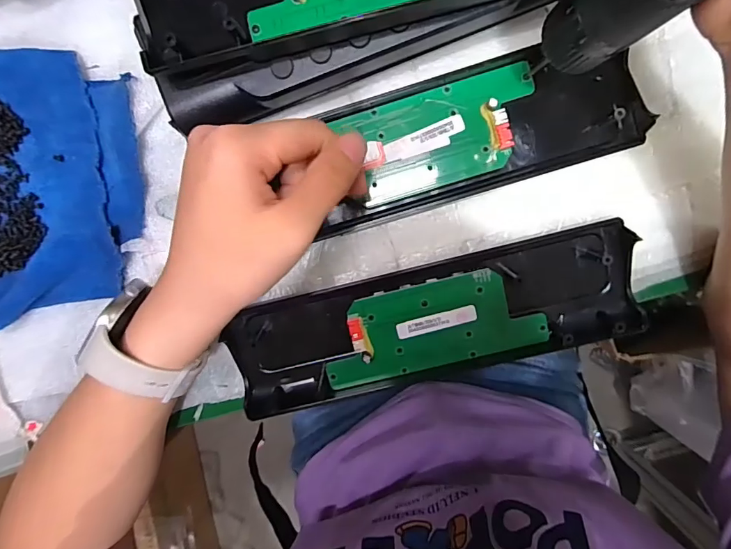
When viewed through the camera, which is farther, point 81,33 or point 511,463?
point 511,463

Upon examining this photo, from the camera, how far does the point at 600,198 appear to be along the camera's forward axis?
265 millimetres

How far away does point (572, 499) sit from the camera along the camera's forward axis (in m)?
0.27

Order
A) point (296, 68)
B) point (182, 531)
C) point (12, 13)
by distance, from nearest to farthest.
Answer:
1. point (296, 68)
2. point (12, 13)
3. point (182, 531)

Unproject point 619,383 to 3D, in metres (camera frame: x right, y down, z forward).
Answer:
(0.621, 0.266, 1.059)

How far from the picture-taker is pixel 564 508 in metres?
0.26

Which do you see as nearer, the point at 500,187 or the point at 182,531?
the point at 500,187

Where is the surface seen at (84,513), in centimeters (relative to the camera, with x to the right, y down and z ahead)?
(-15.8, 13.4, 24.3)

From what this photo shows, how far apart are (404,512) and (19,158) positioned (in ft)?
1.11

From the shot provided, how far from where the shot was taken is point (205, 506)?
107.8 centimetres

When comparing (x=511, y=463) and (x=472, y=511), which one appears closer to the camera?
(x=472, y=511)

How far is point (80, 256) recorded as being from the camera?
266mm

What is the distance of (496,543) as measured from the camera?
0.831ft

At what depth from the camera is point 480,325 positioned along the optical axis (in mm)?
266

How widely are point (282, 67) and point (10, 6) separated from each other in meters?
0.18

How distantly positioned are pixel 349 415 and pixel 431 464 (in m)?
0.11

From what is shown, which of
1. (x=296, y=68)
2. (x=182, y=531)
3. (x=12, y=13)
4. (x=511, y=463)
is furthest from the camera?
(x=182, y=531)

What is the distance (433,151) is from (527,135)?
0.06 meters

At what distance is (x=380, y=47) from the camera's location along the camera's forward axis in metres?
0.23

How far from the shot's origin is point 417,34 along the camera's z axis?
0.23m

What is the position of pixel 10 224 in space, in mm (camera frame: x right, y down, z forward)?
(-222, -31, 271)

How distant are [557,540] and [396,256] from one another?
0.18 m

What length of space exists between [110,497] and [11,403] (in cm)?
10.3
